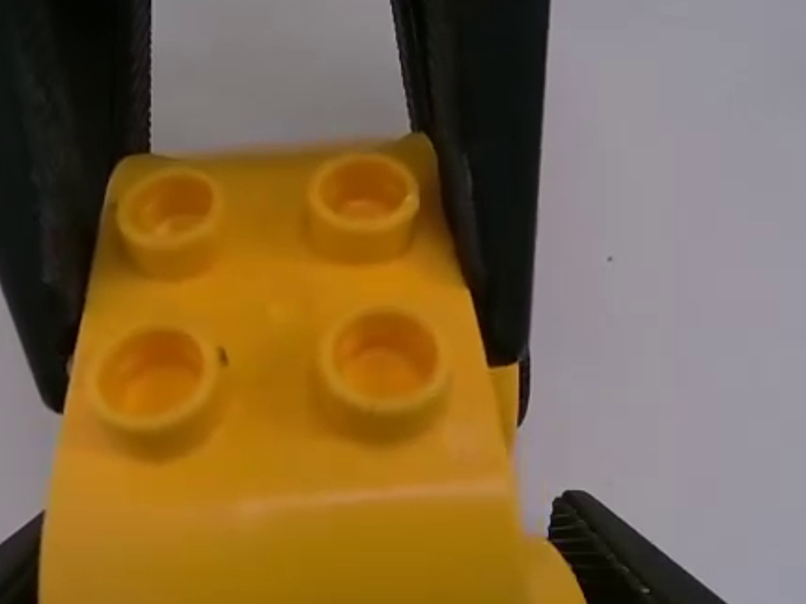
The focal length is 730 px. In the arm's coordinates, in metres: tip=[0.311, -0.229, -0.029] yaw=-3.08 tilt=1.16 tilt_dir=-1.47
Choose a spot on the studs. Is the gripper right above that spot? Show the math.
Studs: at (379, 358)
Going straight down, the gripper lands at: (320, 539)
Gap right in the picture ~ 0.009 m
Gap up in the picture ~ -0.003 m
Picture right, in the arm's axes = (cos(yaw), sin(yaw)) = (cos(-3.08), sin(-3.08)) = (-0.998, -0.062)
Picture up, in the arm's axes = (-sin(yaw), cos(yaw)) = (0.062, -0.998)
Move = gap right * picture right + gap up * picture up = 0.009 * (-0.998, -0.062) + (-0.003) * (0.062, -0.998) = (-0.009, 0.002) m
Target = tip + move = (0.311, -0.229) + (-0.009, 0.002) = (0.302, -0.227) m
Distance to move = sqrt((-0.009)**2 + 0.002**2) = 0.009 m
Lined up (within 0.02 m)? 0.009 < 0.02, so yes
